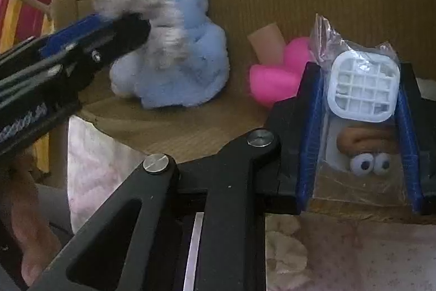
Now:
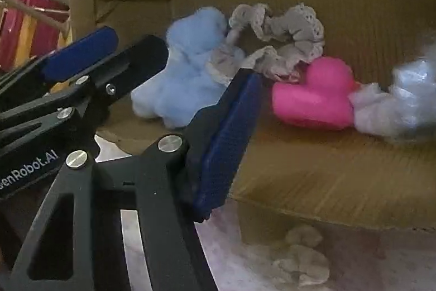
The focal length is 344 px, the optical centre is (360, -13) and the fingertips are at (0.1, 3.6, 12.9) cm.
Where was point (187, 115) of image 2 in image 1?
[165, 95]
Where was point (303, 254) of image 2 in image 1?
[280, 242]
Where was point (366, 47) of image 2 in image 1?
[348, 30]
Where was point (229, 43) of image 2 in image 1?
[209, 23]
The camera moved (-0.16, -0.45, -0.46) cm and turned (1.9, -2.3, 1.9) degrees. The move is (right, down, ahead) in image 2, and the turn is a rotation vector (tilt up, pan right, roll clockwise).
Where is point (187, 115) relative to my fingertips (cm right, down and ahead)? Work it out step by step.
Match in image 1: (165, 95)
Lens distortion: too large to triangulate
Depth ≈ 19.0 cm
Right of the camera ≈ -11.1 cm
Down from the camera ≈ 8.2 cm
From the fingertips = (right, down, depth) − fingertips = (-11.1, 8.2, 19.0) − (0.1, 3.6, 12.9) = (-11.2, 4.6, 6.1) cm
Would closing now pinch that exact spot? no
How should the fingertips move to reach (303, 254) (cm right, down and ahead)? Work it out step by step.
Match in image 1: (280, 242)
Lens distortion: too large to triangulate
Depth ≈ 14.9 cm
Right of the camera ≈ -3.2 cm
Down from the camera ≈ 15.0 cm
From the fingertips = (right, down, depth) − fingertips = (-3.2, 15.0, 14.9) − (0.1, 3.6, 12.9) = (-3.3, 11.4, 2.0) cm
Would closing now pinch that exact spot? no
